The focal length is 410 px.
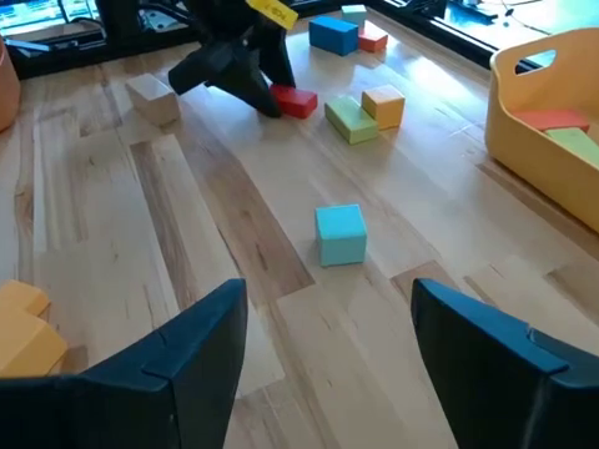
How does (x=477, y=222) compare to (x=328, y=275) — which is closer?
(x=328, y=275)

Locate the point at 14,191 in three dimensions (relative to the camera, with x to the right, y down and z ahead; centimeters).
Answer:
(-24.6, -2.9, 34.5)

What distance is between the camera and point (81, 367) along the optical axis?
231mm

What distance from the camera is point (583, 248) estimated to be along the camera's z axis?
28.0 centimetres

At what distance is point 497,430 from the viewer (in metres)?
0.069

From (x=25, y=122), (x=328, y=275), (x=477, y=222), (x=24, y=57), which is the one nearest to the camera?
(x=328, y=275)

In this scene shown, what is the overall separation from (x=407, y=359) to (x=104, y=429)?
210 mm

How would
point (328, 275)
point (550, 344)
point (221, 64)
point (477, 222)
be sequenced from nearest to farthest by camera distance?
point (550, 344) < point (328, 275) < point (477, 222) < point (221, 64)

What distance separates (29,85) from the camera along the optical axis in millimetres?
489

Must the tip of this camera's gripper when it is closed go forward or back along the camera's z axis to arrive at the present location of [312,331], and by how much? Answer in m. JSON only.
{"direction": "forward", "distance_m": 0.134}

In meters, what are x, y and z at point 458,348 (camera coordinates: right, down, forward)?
(0.032, 0.025, 0.081)

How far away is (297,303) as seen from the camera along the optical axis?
25.7 centimetres

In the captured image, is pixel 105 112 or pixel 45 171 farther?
pixel 105 112

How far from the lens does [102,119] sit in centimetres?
42.6

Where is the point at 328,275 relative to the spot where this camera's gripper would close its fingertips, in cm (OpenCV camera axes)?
(1.0, 1.5, 16.2)

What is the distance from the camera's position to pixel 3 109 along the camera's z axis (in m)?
0.402

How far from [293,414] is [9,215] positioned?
0.922 ft

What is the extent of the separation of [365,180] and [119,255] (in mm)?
200

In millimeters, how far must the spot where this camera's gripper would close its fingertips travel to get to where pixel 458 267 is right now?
190

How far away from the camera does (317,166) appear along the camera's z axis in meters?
0.355

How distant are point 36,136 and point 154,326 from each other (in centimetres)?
28.2

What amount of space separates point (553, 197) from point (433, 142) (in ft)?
0.363

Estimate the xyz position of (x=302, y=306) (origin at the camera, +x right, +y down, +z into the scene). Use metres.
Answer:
(0.002, 0.051, 0.255)

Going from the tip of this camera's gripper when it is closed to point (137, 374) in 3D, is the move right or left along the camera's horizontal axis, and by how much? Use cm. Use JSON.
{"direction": "left", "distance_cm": 3.3}

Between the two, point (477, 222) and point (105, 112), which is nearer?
point (477, 222)

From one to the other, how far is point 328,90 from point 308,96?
0.052 metres

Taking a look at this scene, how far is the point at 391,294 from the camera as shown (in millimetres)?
259
